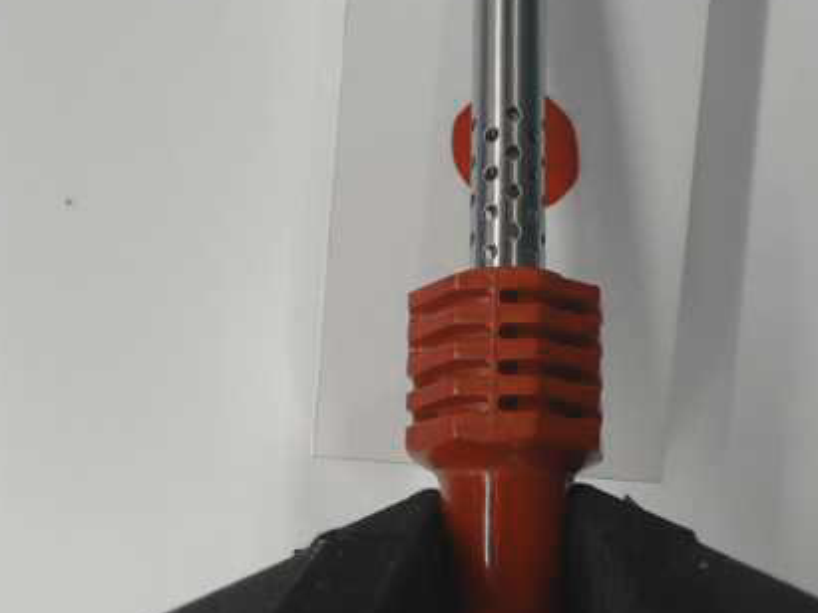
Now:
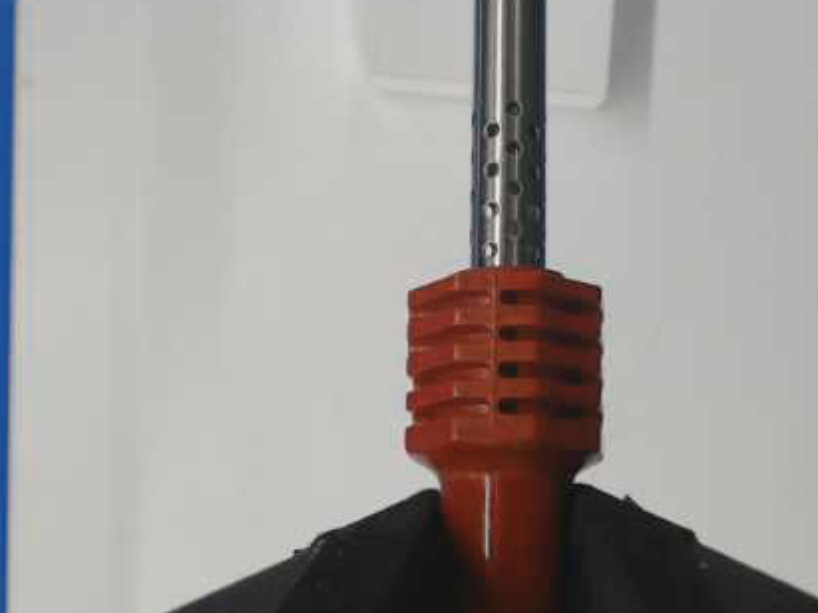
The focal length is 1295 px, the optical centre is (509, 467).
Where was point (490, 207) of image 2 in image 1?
moved
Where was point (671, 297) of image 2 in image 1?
out of view
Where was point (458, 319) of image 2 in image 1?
moved
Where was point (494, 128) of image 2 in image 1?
moved
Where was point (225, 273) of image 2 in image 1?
out of view
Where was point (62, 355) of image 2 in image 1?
out of view
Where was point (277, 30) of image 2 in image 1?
[182, 361]
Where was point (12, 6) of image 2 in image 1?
out of view
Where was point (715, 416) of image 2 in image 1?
out of view
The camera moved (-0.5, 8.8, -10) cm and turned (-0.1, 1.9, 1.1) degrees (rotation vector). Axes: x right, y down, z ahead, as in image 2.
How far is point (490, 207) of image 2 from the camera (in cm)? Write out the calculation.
In image 1: it moved, so can't triangulate
Depth ≈ 15.7 cm
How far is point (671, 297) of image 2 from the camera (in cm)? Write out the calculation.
In image 1: out of view, so can't triangulate
Depth ≈ 32.9 cm
